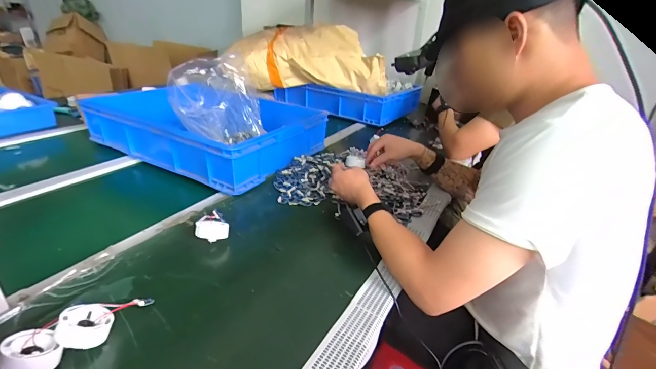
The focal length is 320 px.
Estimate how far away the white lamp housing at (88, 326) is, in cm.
39.8
